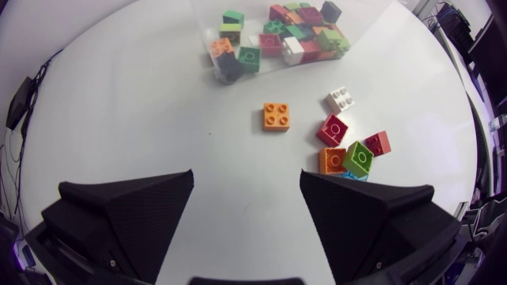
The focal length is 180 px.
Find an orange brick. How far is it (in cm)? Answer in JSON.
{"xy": [276, 116], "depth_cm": 21.7}
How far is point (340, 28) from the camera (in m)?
0.187
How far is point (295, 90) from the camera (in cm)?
25.0
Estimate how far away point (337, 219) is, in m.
0.064
